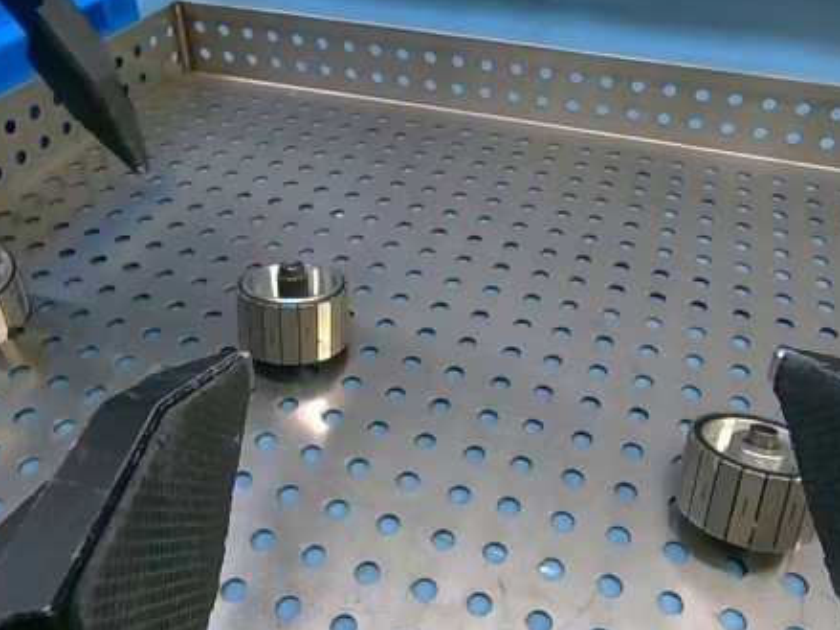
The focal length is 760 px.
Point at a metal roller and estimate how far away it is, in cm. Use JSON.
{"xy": [739, 487], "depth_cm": 18.8}
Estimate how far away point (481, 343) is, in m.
0.257
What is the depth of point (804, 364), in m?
0.095
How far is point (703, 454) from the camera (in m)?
0.191
